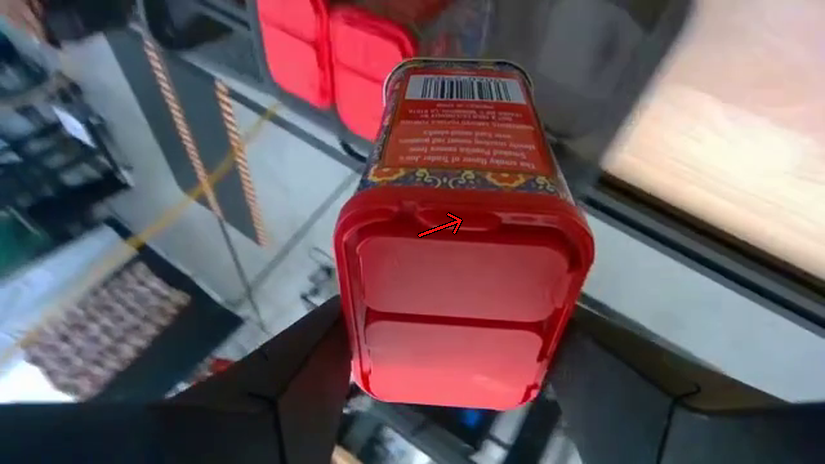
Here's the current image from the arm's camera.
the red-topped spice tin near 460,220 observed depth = 7 cm
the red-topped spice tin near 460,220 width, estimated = 4 cm
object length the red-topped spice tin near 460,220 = 9 cm
